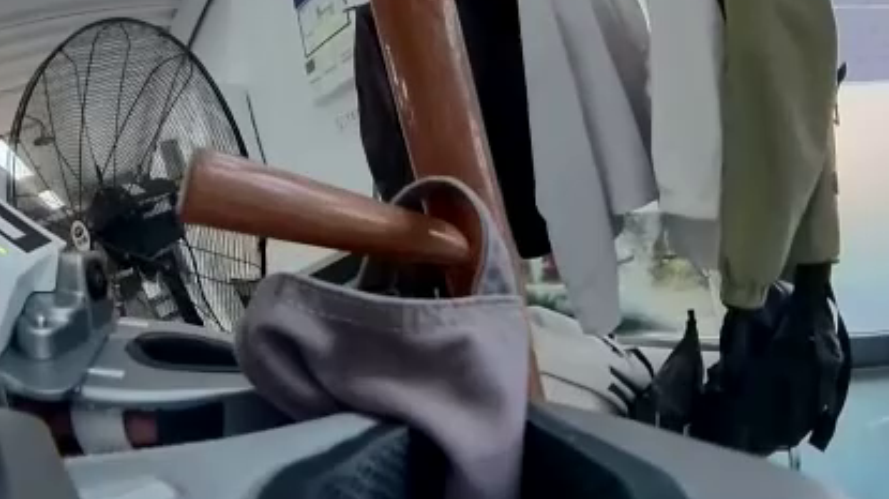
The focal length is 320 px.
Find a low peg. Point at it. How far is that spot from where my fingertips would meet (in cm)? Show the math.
Where the fingertips would meet: at (463, 391), depth ≈ 10.7 cm
Low peg: at (311, 206), depth ≈ 8.6 cm
Ahead = object depth - fingertip depth = 8.6 - 10.7 = -2.1 cm
Right of the fingertips ≈ -4.2 cm
Down from the fingertips ≈ -6.2 cm
Straight-line distance = √(ahead² + right² + down²) = √((-2.1)² + (-4.2)² + (-6.2)²) = 7.8 cm
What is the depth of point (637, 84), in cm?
46.9
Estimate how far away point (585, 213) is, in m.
0.469
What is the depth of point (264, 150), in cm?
142.3
